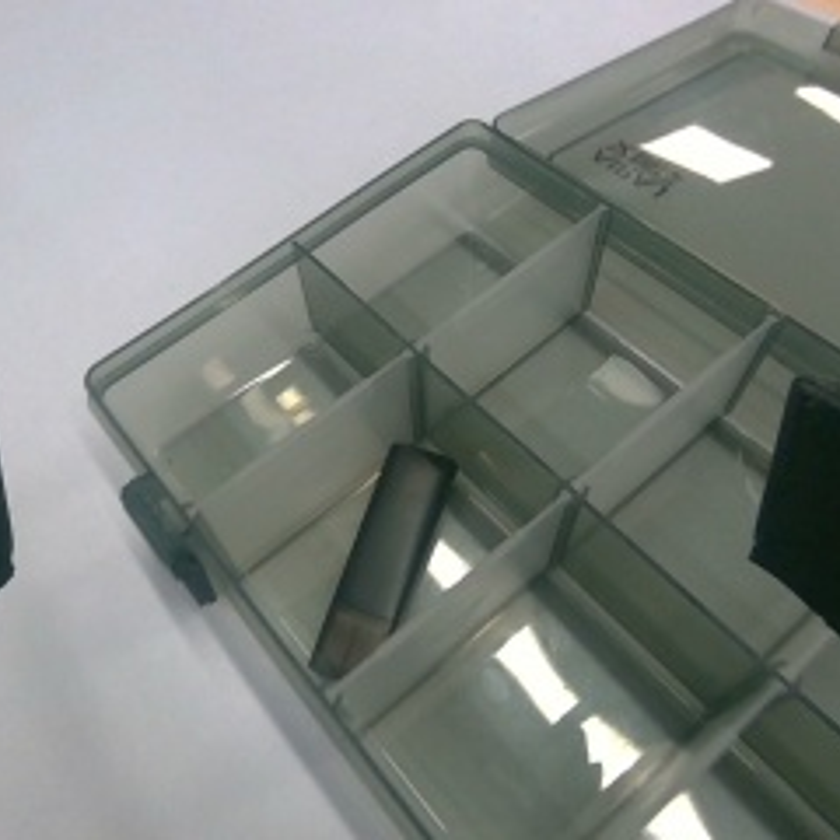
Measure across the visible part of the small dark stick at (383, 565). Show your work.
Physical size ≈ 1.8 cm
Edge pixels: (352, 554), (420, 580)
Apparent size = √((420 − 352)² + (580 − 554)²) = 73 px
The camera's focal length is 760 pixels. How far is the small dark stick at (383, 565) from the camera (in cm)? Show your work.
Distance = focal length × physical size ÷ apparent size = 760 × 1.8 ÷ 73 = 18.7 cm
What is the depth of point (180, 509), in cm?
16.2
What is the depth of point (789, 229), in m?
0.226
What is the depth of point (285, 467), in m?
0.172
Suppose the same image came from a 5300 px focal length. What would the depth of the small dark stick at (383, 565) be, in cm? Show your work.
Distance = focal length × physical size ÷ apparent size = 5300 × 1.8 ÷ 73 = 130.7 cm
